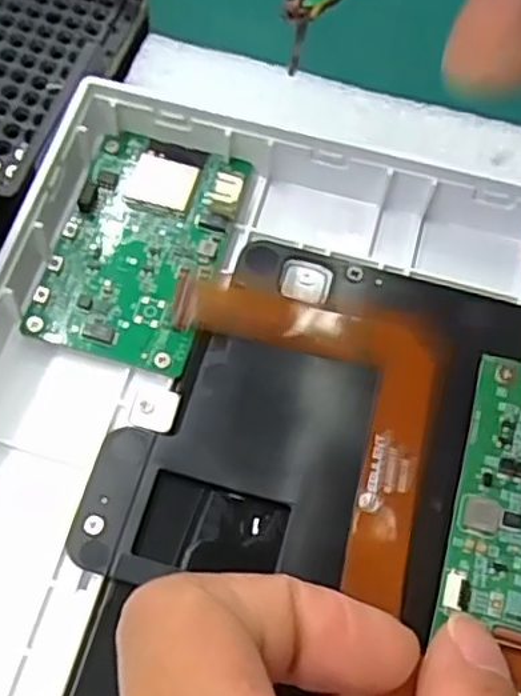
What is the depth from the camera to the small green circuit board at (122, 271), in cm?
18.7
